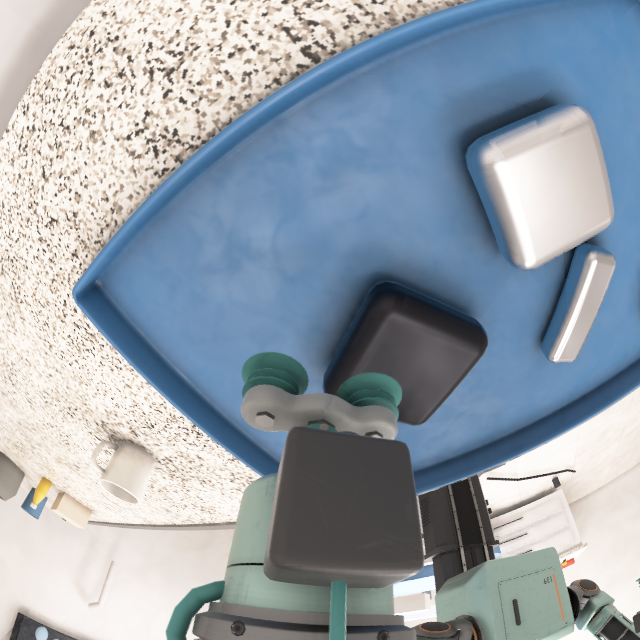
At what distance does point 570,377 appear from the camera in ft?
1.109

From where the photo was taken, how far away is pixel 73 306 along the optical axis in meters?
0.331

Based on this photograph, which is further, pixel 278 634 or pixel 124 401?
pixel 124 401

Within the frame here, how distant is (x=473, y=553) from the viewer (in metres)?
0.656

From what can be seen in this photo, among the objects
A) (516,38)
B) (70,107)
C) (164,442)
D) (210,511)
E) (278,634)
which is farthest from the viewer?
(210,511)

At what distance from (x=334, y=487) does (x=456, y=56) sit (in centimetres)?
28.9

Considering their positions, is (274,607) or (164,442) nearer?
(274,607)

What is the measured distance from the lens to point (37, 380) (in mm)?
431

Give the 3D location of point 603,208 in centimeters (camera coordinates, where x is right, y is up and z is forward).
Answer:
(23.9, 9.4, 17.6)

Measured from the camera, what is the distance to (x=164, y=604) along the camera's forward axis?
5.289 feet

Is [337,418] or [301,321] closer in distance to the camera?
[337,418]

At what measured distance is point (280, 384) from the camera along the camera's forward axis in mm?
132

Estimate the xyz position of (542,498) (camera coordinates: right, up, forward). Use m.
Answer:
(2.256, -1.810, 2.258)

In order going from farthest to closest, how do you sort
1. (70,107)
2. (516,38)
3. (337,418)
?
(70,107) → (516,38) → (337,418)

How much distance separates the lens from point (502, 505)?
2441 mm

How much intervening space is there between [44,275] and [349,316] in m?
0.406

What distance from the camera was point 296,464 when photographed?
63 millimetres

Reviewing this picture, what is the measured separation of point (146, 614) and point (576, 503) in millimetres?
4841

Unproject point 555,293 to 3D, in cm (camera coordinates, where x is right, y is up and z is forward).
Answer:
(25.7, 2.9, 27.5)

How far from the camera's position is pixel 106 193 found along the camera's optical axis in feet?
0.832

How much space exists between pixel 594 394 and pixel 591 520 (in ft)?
14.023

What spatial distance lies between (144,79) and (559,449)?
3.038 metres

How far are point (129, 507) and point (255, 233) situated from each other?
0.956 m
